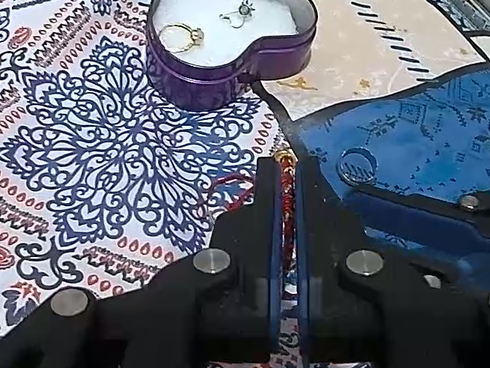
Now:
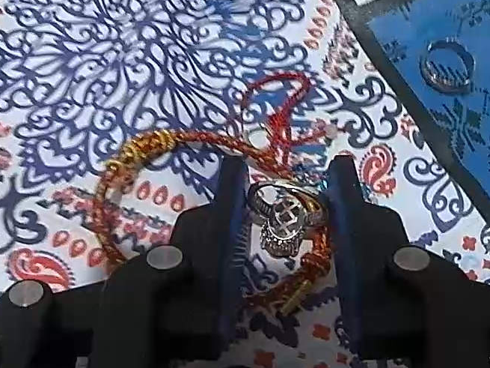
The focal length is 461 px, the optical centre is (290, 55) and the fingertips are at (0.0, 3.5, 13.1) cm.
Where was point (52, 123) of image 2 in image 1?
[74, 201]
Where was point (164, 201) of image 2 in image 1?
[160, 256]
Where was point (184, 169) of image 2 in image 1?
[171, 235]
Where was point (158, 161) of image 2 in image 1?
[153, 230]
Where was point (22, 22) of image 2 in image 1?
[41, 121]
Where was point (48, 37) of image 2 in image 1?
[63, 135]
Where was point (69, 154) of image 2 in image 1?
[90, 224]
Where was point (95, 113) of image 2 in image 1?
[105, 195]
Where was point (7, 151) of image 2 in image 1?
[44, 220]
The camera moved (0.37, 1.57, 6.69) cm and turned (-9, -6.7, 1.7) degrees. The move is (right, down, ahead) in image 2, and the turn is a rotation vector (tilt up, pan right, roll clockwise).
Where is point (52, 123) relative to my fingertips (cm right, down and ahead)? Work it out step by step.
In image 1: (74, 201)
Lens distortion: too large to triangulate
Depth by eye ≈ 13.1 cm
Right of the camera ≈ -7.5 cm
Down from the camera ≈ 2.1 cm
From the fingertips = (right, down, depth) - fingertips = (-7.5, 2.1, 13.1) - (0.0, 3.5, 13.1) = (-7.5, -1.4, 0.0) cm
Would closing now pinch that exact spot? no
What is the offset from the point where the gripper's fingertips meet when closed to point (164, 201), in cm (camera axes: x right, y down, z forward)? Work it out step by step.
In image 1: (160, 256)
Lens distortion: too large to triangulate
Depth by eye ≈ 11.6 cm
Right of the camera ≈ -3.4 cm
Down from the camera ≈ 3.9 cm
From the fingertips = (right, down, depth) - fingertips = (-3.4, 3.9, 11.6) - (0.0, 3.5, 13.1) = (-3.4, 0.4, -1.5) cm
Would closing now pinch that exact spot? maybe
